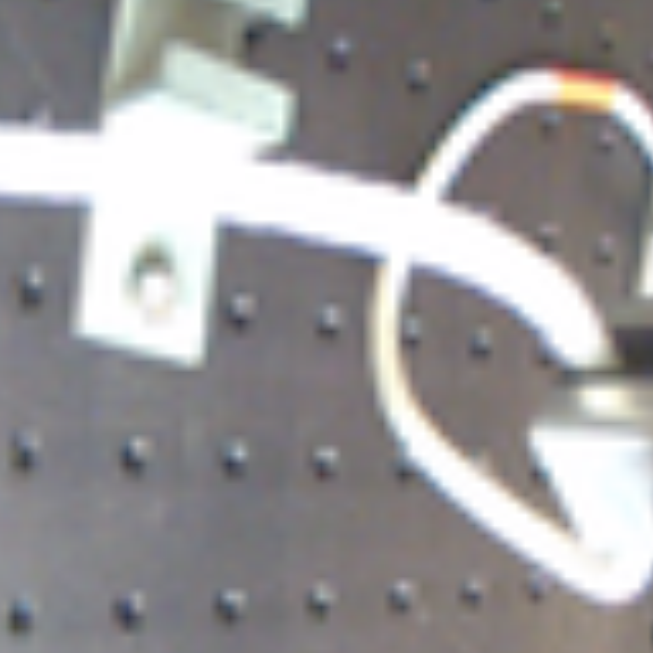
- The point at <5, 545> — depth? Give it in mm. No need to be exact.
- 204 mm
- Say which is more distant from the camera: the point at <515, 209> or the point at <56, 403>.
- The point at <515, 209>
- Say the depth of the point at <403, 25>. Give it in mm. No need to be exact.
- 266 mm
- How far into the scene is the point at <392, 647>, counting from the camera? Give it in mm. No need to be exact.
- 260 mm
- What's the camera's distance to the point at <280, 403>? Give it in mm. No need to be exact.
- 242 mm
